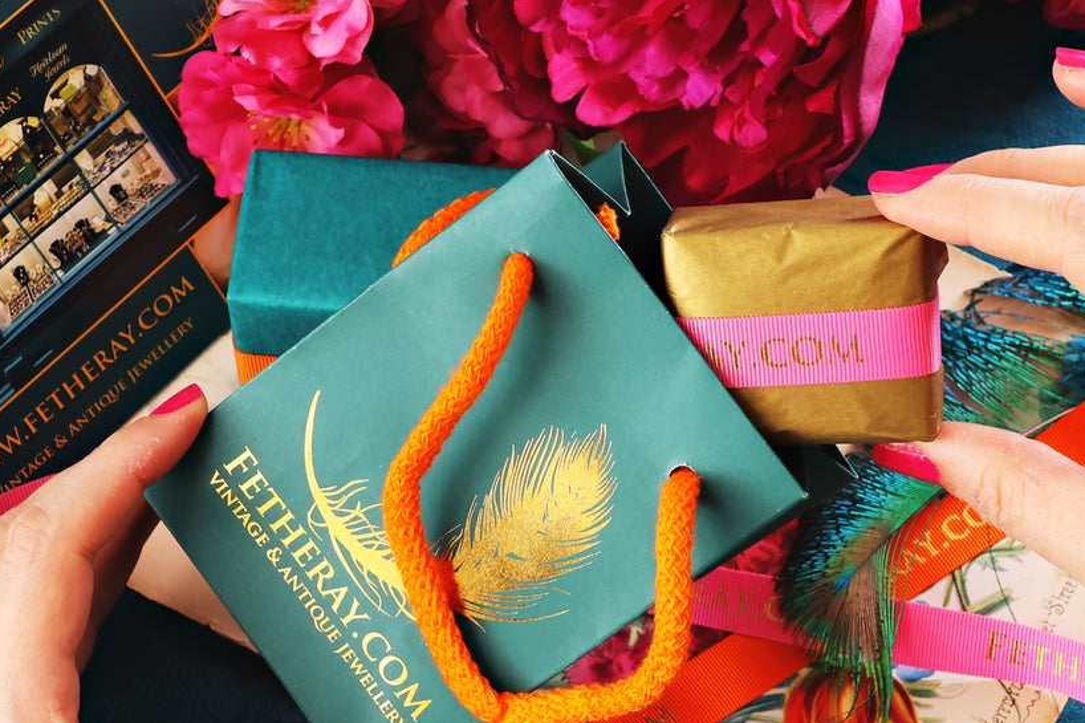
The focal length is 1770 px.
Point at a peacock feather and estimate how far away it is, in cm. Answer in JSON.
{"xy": [983, 382], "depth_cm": 43.0}
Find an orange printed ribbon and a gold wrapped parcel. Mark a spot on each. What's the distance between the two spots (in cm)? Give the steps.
Orange printed ribbon: at (1067, 437), depth ≈ 43.2 cm
Gold wrapped parcel: at (800, 283), depth ≈ 32.7 cm
Difference in the image plane ≈ 8.2 cm
Depth difference = 43.2 − 32.7 = 10.5 cm
Total distance = √(difference in the image plane² + depth difference²) = √(8.2² + 10.5²) = 13.3 cm
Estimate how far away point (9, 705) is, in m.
0.35
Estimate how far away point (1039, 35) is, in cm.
45.8
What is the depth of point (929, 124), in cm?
45.4
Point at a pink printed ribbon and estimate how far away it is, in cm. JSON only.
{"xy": [1045, 671], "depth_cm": 42.1}
